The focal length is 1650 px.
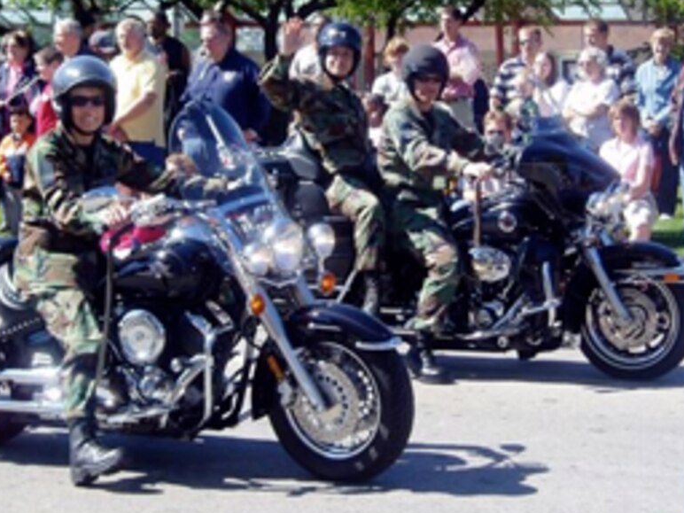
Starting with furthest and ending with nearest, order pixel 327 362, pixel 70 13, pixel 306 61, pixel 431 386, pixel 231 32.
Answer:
1. pixel 70 13
2. pixel 231 32
3. pixel 306 61
4. pixel 431 386
5. pixel 327 362

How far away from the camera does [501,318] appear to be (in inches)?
350

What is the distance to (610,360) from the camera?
29.2ft

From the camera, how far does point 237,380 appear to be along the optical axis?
6708mm

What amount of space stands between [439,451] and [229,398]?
1.15 metres

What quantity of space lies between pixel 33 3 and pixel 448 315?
50.1ft

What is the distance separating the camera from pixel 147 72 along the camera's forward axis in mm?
12137

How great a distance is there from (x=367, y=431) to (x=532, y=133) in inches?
121

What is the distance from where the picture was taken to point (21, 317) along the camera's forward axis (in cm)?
702

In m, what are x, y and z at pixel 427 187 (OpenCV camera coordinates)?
(0.47, -0.38, 8.98)

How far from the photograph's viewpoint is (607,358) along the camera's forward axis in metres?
8.91

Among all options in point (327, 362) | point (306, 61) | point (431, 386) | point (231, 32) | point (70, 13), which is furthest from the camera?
point (70, 13)

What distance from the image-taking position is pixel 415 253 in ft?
29.3

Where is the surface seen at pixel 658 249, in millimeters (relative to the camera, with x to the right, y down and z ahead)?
(1691, -37, 8776)

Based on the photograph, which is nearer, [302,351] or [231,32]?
[302,351]

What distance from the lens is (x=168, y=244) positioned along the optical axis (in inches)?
265

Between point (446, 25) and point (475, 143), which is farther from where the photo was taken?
point (446, 25)

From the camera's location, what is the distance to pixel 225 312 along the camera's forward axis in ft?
22.1

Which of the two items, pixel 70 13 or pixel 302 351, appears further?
pixel 70 13

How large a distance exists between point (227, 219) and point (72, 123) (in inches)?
30.5

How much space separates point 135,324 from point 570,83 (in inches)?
364

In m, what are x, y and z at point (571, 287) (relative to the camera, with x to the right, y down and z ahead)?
(1.24, 0.17, 8.93)

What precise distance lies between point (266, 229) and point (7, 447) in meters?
1.81
